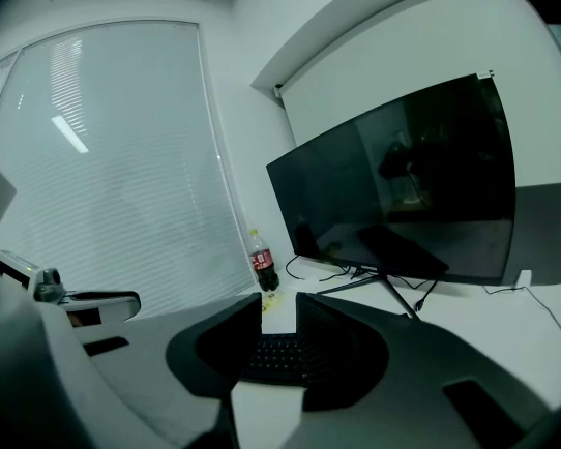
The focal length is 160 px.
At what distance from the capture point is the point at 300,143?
784 millimetres

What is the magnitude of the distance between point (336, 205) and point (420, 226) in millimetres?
198

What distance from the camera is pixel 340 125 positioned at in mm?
294

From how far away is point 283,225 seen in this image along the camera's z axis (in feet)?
2.674

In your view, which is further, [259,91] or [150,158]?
[259,91]

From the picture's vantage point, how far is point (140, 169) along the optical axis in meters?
0.460

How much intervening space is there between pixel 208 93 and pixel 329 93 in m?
0.583

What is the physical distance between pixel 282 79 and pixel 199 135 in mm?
569

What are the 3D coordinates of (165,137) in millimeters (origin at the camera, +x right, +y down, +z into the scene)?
(-479, -364, 511)

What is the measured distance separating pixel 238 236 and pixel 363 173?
0.573m

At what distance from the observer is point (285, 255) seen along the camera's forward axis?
81.5cm

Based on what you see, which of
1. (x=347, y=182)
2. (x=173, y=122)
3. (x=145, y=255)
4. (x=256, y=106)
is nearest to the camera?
(x=347, y=182)

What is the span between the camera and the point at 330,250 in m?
0.472

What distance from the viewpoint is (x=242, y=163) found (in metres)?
0.687

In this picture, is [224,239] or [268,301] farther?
[224,239]

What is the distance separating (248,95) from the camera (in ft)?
2.319

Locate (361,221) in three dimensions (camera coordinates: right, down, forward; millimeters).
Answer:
(194, -6, 352)

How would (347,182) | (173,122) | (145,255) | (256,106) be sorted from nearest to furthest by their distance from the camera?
(347,182) → (145,255) → (173,122) → (256,106)

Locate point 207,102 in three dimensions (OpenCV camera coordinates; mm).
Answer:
(-355, -597, 609)

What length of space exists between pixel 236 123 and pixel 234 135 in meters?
0.069

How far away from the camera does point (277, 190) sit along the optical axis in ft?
1.821

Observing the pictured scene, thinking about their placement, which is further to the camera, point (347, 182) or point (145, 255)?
point (145, 255)

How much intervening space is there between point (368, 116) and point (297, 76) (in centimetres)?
69.6
